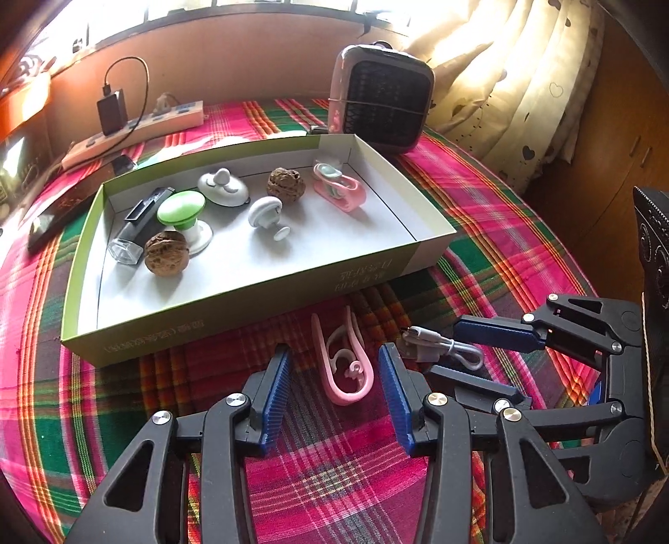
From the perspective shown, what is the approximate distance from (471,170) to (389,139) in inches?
6.41

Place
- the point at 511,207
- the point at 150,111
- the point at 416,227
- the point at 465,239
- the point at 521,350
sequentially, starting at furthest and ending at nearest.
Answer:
the point at 150,111 → the point at 511,207 → the point at 465,239 → the point at 416,227 → the point at 521,350

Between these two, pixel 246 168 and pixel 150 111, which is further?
pixel 150 111

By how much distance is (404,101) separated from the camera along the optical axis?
225 millimetres

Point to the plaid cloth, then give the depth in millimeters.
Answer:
(330, 481), 93 millimeters

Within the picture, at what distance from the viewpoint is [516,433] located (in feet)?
0.173

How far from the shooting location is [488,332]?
0.128 meters

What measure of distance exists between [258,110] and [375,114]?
0.228 metres

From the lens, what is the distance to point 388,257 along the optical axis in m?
0.138

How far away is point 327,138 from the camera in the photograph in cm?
21.3

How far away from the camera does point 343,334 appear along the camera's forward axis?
13.9 cm

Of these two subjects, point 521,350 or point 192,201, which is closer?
point 521,350

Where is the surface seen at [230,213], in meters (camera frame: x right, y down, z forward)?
(-0.079, -0.054, 0.179)

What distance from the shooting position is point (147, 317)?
0.088 m

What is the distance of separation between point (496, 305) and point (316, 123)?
33.5 centimetres

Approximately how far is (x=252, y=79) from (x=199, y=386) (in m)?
0.530

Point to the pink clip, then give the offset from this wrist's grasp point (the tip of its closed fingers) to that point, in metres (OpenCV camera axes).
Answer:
(343, 364), offset (0.005, 0.007, -0.001)

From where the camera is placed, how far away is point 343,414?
4.50 inches

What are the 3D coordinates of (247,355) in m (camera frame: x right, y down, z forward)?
(-0.044, 0.036, 0.124)
